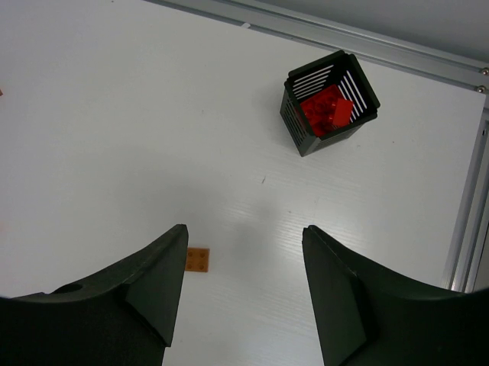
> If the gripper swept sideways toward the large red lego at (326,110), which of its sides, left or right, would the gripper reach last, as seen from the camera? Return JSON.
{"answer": "right"}
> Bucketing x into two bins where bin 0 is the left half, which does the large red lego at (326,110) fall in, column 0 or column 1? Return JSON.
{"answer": "column 1"}
